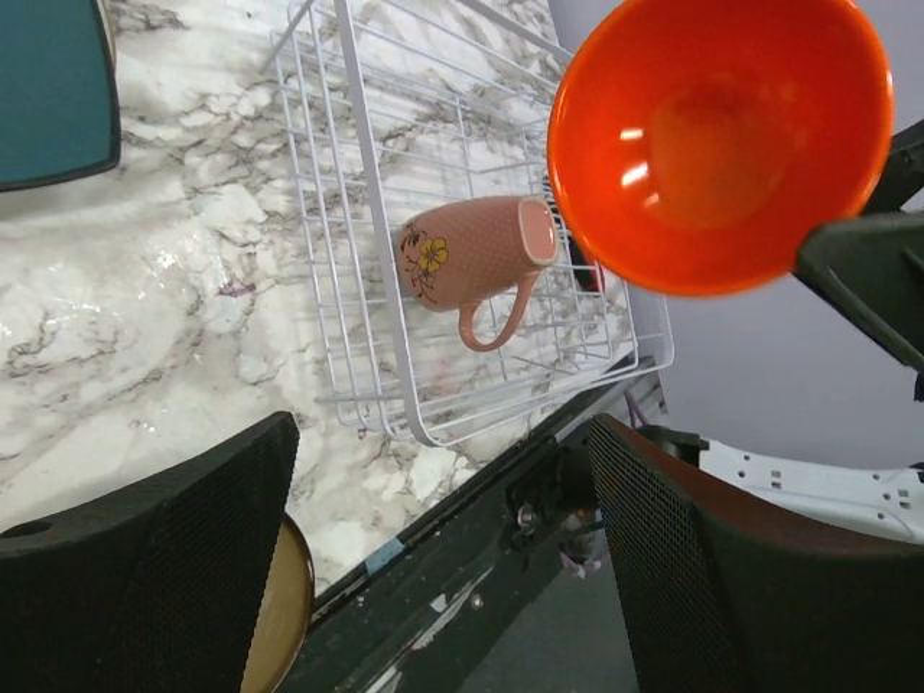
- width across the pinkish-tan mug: 11.5 cm
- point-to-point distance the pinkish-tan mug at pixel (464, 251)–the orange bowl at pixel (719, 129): 20.9 cm
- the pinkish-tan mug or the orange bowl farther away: the pinkish-tan mug
